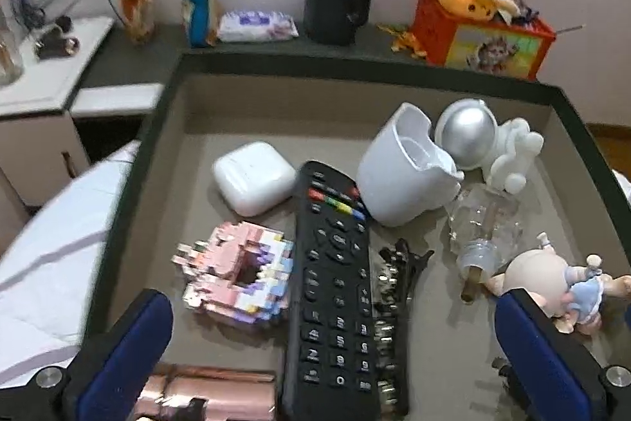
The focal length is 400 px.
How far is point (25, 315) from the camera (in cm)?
16.4
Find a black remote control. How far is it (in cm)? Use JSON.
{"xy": [330, 402], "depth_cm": 13.8}
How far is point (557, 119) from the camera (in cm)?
26.2
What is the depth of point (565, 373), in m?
0.068
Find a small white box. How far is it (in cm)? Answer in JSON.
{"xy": [255, 177], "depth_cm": 21.8}
